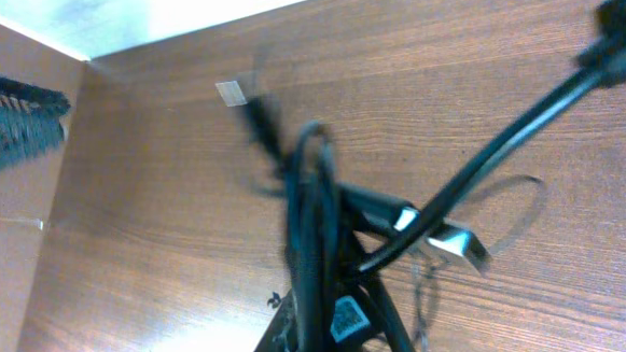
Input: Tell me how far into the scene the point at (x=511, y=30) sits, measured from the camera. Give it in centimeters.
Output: 40 cm
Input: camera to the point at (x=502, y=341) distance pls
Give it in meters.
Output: 0.34 m
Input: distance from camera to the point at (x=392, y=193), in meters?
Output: 0.43 m
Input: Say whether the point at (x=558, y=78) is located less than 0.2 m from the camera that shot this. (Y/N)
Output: N
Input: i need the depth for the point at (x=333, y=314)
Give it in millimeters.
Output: 77 mm
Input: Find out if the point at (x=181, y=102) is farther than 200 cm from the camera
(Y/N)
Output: N
